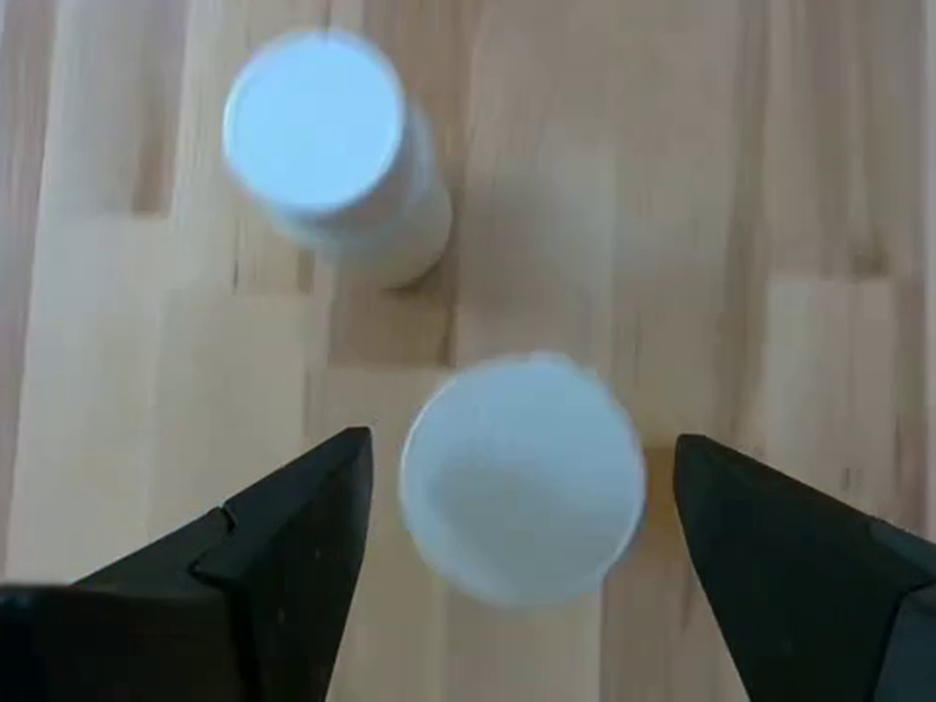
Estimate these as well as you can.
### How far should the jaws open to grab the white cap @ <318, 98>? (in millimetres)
36 mm

